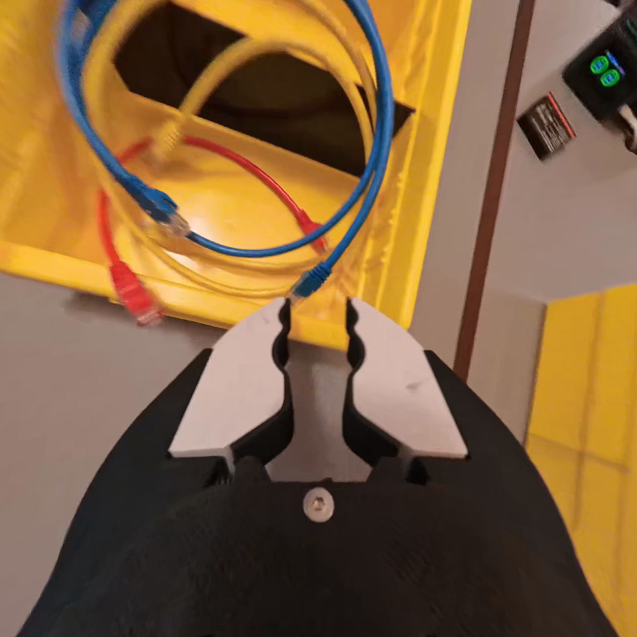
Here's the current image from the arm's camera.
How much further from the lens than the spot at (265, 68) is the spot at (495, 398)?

Roughly 9.5 cm.

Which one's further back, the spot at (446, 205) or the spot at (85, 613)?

The spot at (446, 205).

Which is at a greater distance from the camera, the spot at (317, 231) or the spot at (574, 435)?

The spot at (574, 435).

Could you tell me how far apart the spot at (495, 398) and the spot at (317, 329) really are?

Roughly 20.3 cm.

